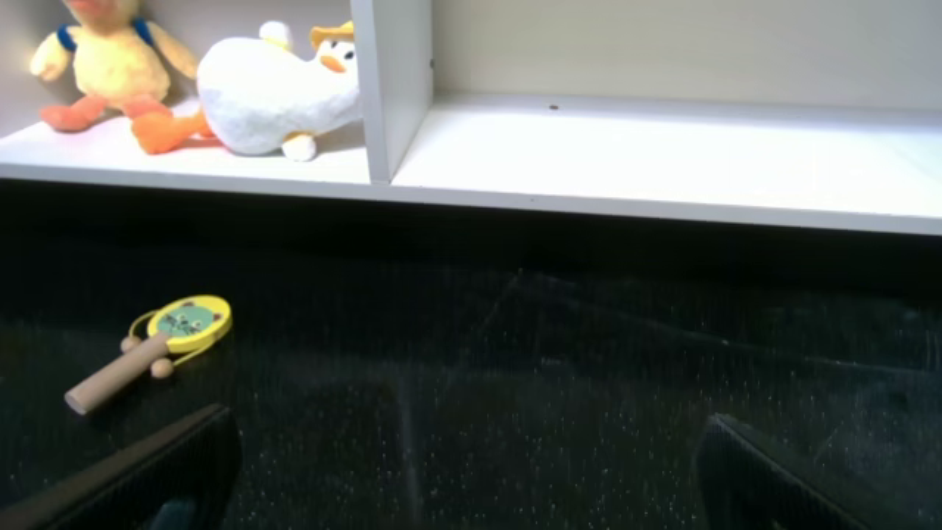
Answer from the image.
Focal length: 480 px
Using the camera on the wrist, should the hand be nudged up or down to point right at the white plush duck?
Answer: Up.
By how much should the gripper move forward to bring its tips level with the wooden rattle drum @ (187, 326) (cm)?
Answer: Approximately 18.3 centimeters.
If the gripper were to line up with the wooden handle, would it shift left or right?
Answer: Left.
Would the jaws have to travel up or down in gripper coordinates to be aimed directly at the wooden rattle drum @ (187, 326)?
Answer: Down.
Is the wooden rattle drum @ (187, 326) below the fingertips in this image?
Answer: No.
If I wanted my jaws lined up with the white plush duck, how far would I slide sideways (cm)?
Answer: 12.5 centimeters left.
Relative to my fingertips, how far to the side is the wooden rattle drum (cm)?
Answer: 18.8 centimeters left.
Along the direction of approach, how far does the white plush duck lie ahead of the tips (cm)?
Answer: Approximately 24.7 centimeters.
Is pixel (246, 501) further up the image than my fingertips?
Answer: No.
